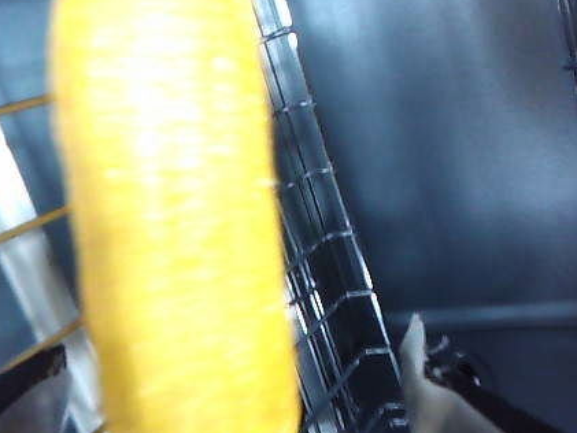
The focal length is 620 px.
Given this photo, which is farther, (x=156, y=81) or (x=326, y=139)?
(x=326, y=139)

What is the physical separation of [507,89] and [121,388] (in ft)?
0.68

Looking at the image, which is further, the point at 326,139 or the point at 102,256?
the point at 326,139

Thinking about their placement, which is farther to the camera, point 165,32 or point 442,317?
point 442,317

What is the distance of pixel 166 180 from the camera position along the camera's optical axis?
0.372 ft

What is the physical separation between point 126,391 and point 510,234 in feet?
0.71

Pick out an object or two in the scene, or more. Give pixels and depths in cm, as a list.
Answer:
- corn (176, 287): 11.6 cm

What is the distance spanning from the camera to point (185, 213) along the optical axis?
11.5 cm

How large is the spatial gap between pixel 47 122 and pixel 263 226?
119mm

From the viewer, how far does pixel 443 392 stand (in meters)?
0.11

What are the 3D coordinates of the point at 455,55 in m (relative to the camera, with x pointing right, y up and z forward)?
(0.068, 0.066, 0.263)

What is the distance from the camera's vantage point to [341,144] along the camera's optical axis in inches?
11.38

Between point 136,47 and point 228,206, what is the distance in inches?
1.32

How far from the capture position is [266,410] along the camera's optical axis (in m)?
0.12

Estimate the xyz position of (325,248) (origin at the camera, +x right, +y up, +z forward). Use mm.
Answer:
(17, -15, 291)

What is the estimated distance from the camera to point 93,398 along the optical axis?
0.19m

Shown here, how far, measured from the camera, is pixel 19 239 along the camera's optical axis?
192 mm

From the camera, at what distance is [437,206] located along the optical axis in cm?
29.1
